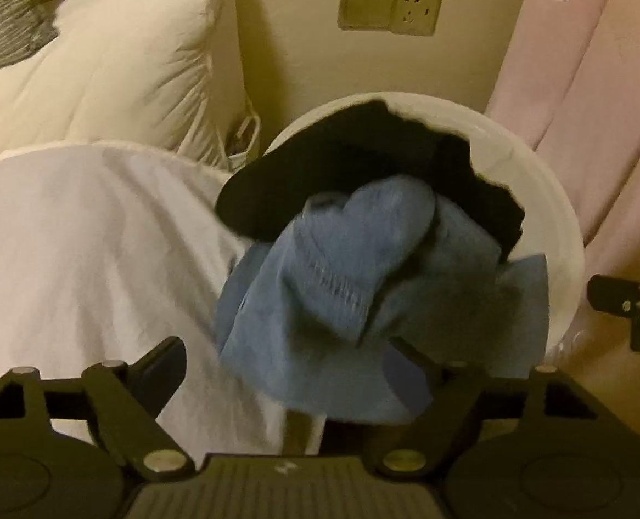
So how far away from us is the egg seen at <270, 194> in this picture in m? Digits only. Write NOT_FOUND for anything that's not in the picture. NOT_FOUND
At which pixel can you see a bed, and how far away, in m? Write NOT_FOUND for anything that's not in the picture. <35, 246>, 0.352 m
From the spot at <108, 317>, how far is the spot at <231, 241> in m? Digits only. 0.153
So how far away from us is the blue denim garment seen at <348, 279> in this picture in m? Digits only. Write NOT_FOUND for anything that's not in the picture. 0.229
